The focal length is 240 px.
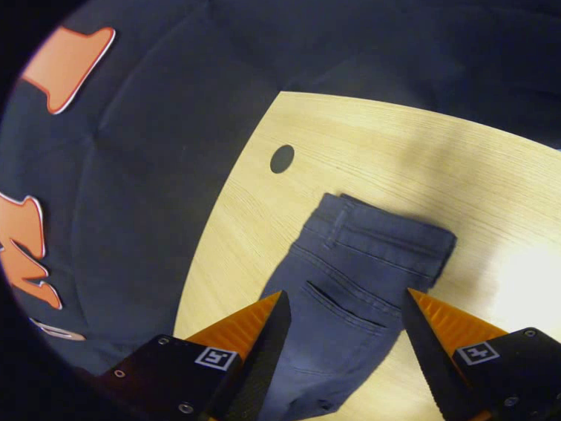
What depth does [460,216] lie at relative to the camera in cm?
19.2

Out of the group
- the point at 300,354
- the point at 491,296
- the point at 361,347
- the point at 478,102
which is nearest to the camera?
the point at 491,296

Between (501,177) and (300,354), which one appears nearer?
(501,177)

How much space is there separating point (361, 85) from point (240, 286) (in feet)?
2.134

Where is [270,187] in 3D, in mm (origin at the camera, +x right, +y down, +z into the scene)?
(-18, -45, 416)

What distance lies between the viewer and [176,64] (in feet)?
1.024

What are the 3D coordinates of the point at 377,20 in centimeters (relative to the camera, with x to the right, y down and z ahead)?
(18.4, -49.8, 34.8)

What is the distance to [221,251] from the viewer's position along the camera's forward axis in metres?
0.477

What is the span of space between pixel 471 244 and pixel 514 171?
4.02 inches

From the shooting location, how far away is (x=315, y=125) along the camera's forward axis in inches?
15.06

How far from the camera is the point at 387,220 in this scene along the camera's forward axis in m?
0.249

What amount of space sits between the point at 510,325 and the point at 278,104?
0.589 m

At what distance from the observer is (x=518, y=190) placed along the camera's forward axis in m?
0.147

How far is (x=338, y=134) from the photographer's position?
1.121ft

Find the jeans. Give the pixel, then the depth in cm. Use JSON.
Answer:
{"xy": [350, 281], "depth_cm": 25.6}

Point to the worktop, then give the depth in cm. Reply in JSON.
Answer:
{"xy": [528, 220], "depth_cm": 13.4}

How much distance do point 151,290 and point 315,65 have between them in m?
0.764

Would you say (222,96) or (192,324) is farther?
(192,324)

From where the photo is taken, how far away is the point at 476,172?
0.186 metres
